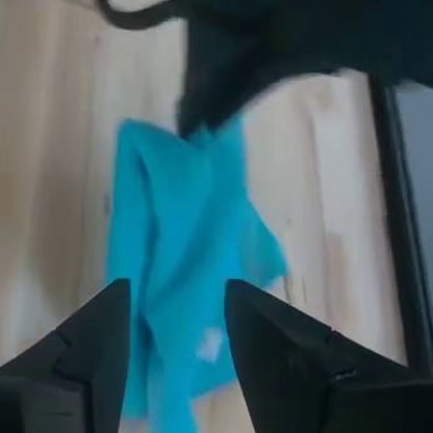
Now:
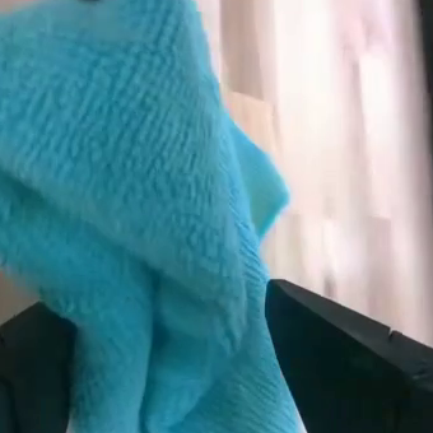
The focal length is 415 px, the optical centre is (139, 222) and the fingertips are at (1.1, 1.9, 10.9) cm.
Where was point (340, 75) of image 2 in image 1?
[297, 131]
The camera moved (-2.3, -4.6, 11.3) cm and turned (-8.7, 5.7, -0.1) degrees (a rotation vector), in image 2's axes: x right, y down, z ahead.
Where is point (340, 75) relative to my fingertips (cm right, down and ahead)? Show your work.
In image 1: (297, 131)
Lens distortion: small
Without the rotation = (297, 131) rotated by (8.7, -5.7, 0.1) degrees = (257, 67)
Shift in x = 257 - 340 = -83 px
Pixels from centre = 257 - 139 = 118 px
Depth = (focal length * move right - pixels from centre * move ahead) / shift = (415 * (-2.3) - 118 * 11.3) / (-83) = (-954.5 - 1333.4) / (-83) = -2287.9 / (-83) = 27.6 cm
Right of the camera ≈ 13.5 cm
Down from the camera ≈ -9.8 cm
From the fingertips = (right, down, depth) - fingertips = (13.5, -9.8, 27.6) - (1.1, 1.9, 10.9) = (12.4, -11.7, 16.7) cm
Between the fingers? no
